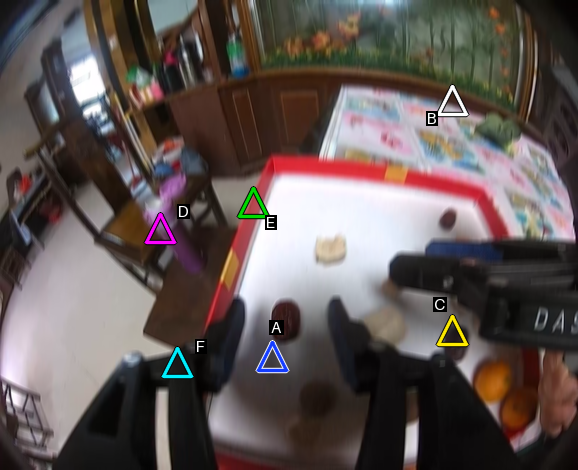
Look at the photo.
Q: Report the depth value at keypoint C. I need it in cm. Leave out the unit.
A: 11.6
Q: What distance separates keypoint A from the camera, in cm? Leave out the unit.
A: 13.1
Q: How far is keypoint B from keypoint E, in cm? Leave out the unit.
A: 140.9
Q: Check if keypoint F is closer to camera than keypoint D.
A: yep
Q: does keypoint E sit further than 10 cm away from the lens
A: yep
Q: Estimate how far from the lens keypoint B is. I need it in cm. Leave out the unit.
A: 80.4
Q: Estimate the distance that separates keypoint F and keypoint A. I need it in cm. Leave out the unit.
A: 7.7
